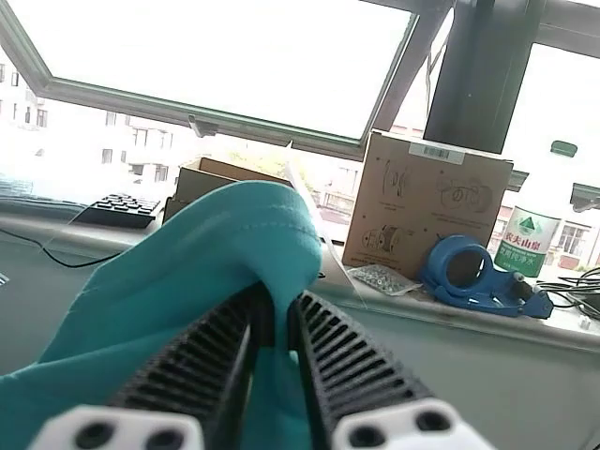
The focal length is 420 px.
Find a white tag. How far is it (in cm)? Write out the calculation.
Location: (453, 157)
Endpoints: (410, 147), (463, 159)
Size in the image = sqrt((463 - 410)**2 + (159 - 147)**2) = 54 px
True size ~ 6.8 cm
Depth = focal length * true size / size in the image = 420 * 6.8 / 54 = 52.9 cm
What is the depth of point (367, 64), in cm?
70.8
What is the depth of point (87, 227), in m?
0.545
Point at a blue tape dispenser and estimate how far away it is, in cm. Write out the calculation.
Location: (499, 292)
Endpoints: (431, 251), (519, 315)
Size in the image = sqrt((519 - 431)**2 + (315 - 251)**2) = 109 px
True size ~ 13.8 cm
Depth = focal length * true size / size in the image = 420 * 13.8 / 109 = 53.2 cm
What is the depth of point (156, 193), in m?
0.662
